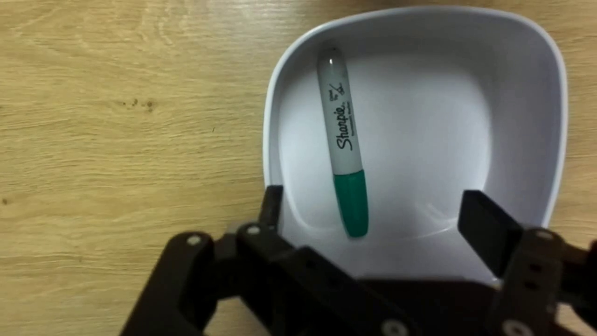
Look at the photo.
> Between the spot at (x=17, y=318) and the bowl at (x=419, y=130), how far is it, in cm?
36.4 cm.
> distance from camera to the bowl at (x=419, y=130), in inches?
10.4 in.
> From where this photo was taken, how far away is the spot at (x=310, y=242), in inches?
10.9 in.
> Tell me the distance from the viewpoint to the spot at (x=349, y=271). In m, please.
0.277 m.
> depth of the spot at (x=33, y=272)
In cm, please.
27.6 cm.
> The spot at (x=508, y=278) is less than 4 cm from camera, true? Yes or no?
No.
